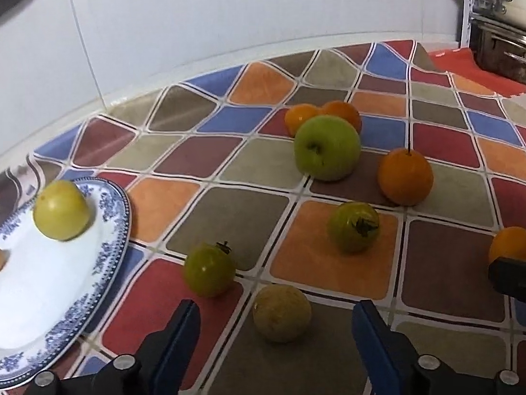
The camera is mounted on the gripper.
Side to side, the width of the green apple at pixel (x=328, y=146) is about 5 cm.
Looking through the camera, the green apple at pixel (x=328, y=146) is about 19 cm away.
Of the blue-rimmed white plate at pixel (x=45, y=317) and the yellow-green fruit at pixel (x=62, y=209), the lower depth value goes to the blue-rimmed white plate.
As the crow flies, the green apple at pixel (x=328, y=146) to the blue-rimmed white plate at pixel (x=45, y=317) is 23 cm.
